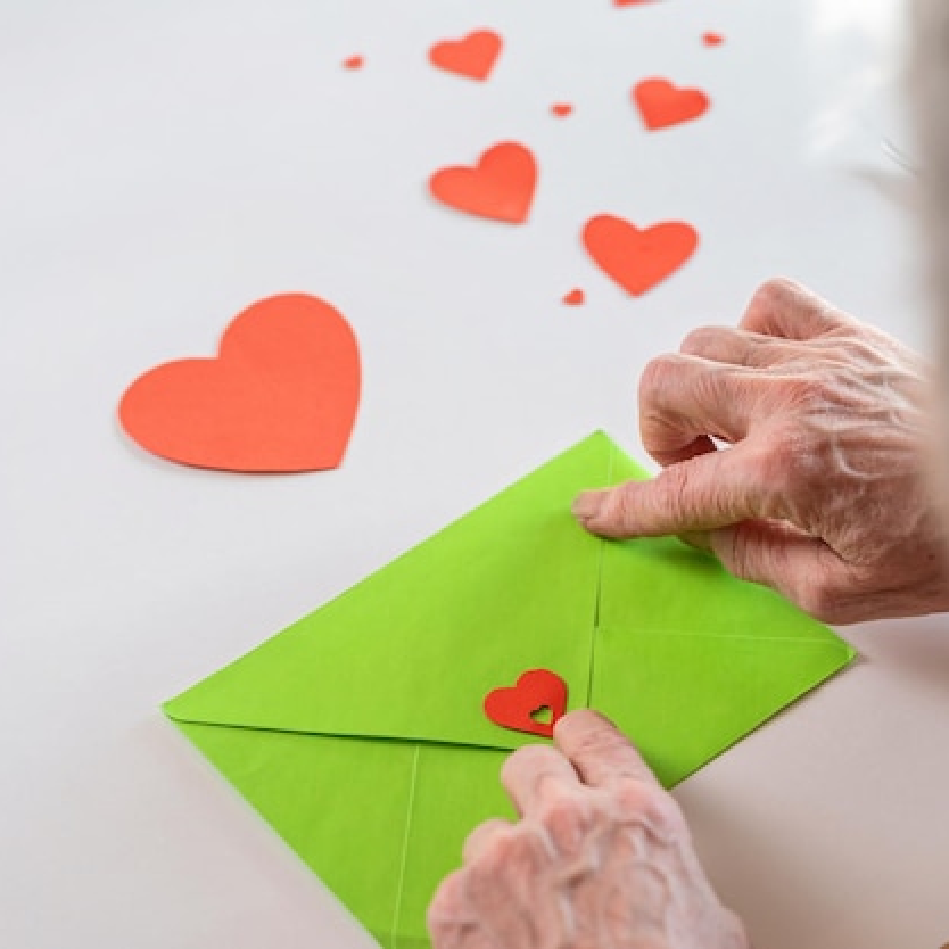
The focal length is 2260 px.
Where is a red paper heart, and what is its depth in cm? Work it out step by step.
Location: (256, 394)
Opposite edges: (130, 435), (356, 360)
Apparent span = sqrt((356 - 130)^2 + (435 - 360)^2) = 238 px
Actual span ≈ 8.3 cm
Distance = focal length * actual span / apparent span = 2260 * 8.3 / 238 = 78.8 cm
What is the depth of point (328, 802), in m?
0.696
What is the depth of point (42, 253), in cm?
83.7
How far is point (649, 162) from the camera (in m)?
0.839
